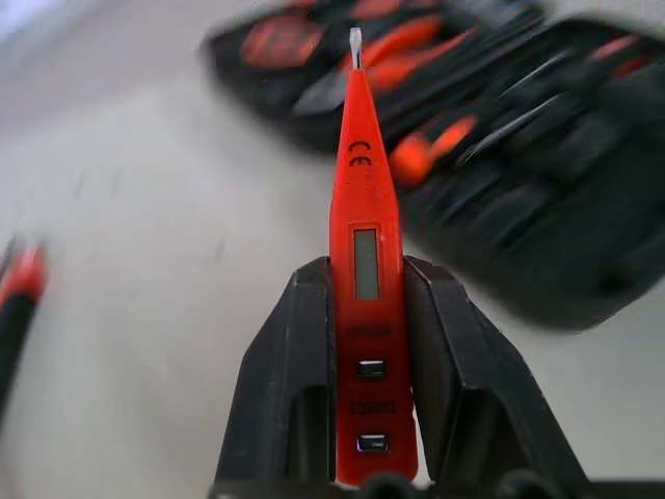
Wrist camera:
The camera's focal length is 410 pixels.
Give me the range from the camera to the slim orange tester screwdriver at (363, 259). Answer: 8.6 cm.
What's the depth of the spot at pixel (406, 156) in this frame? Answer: 19.0 cm.
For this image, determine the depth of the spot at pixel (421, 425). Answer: 7.6 cm.
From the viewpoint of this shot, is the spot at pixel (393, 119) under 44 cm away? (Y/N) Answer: Y.
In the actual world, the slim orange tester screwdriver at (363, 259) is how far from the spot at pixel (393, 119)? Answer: 13.1 cm.
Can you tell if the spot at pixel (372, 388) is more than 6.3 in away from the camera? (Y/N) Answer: N.
